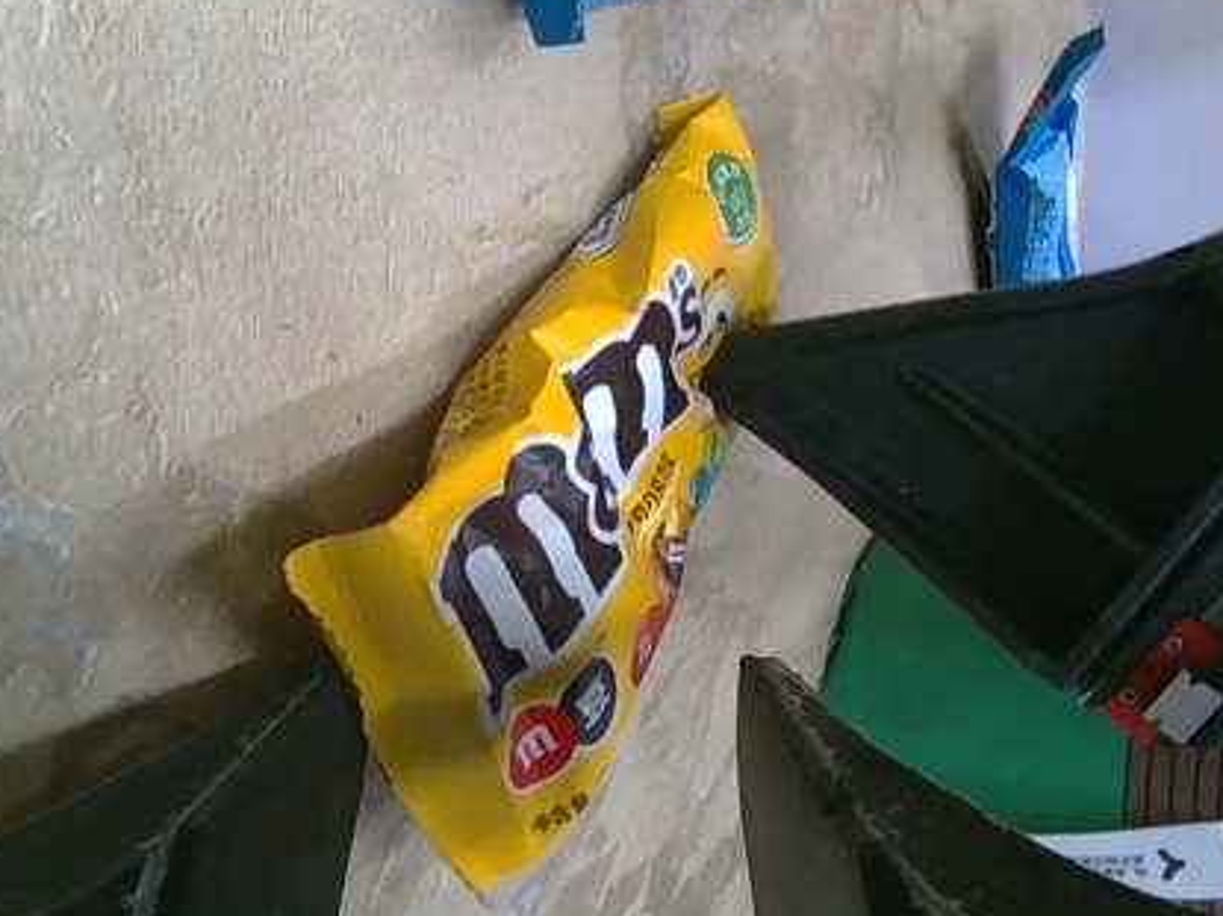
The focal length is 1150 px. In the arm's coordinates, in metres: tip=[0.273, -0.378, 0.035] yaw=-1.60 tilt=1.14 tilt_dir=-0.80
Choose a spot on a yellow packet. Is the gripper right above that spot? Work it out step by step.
Yellow packet: pixel (490, 619)
Going straight down, the gripper lands at: (530, 675)
Offset right in the image ≈ -0.007 m
Offset up in the image ≈ 0.009 m
Image right, in the arm's axes = (cos(yaw), sin(yaw)) = (cos(-1.60), sin(-1.60)) = (-0.029, -1.000)
Image up, in the arm's axes = (-sin(yaw), cos(yaw)) = (1.000, -0.029)
Move = offset right × image right + offset up × image up = -0.007 × (-0.029, -1.000) + 0.009 × (1.000, -0.029) = (0.009, 0.007) m
Target = tip + move = (0.273, -0.378) + (0.009, 0.007) = (0.282, -0.371) m
Distance to move = √(0.009² + 0.007²) = 0.011 m
Lined up (within 0.02 m)? 0.011 < 0.02, so yes
